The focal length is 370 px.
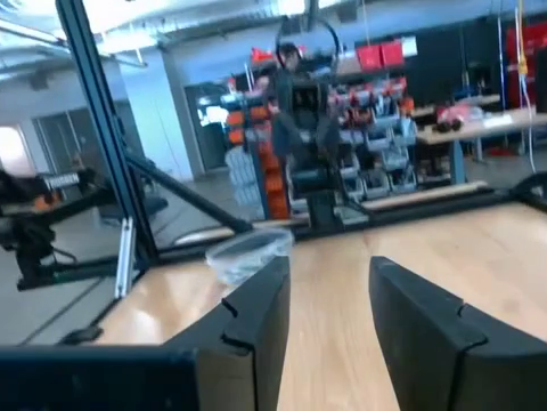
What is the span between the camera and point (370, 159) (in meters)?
2.34

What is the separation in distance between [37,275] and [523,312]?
83.3 centimetres

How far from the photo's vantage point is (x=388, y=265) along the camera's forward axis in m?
0.10

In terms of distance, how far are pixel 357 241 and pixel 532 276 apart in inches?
11.12

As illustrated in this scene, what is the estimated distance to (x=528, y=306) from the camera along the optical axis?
0.37 m

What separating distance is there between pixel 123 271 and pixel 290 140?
0.38 m

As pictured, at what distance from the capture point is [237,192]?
281.5cm

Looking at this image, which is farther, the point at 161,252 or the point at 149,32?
the point at 149,32

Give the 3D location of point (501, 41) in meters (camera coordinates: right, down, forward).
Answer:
(2.441, -1.749, 3.794)

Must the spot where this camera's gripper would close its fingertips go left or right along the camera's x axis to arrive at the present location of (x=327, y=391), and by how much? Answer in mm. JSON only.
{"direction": "right", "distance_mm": 32}

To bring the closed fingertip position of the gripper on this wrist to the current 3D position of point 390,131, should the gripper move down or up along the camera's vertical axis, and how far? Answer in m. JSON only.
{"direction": "up", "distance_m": 0.454}

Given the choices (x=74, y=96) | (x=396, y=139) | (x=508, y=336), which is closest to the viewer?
(x=508, y=336)

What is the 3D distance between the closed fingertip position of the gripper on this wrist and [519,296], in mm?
391

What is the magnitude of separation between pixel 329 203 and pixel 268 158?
79.63 inches

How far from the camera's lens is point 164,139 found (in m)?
5.09

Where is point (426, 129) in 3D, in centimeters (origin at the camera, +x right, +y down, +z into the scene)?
(100.5, -49.7, 236.6)

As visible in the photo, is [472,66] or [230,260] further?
[472,66]

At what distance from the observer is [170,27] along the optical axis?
15.220ft

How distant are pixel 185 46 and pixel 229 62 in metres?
0.60

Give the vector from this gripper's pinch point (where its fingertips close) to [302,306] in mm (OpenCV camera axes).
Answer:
(22, 111, 368)

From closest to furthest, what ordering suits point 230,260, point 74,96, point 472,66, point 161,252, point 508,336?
point 508,336
point 230,260
point 161,252
point 472,66
point 74,96

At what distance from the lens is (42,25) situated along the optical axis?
164.27 inches

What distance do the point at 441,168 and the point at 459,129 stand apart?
52.05 inches

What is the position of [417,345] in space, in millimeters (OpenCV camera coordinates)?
(29, 28, 72)

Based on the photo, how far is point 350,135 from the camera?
227.0cm

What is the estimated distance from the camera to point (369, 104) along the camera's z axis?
7.063 ft

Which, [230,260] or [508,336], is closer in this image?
[508,336]
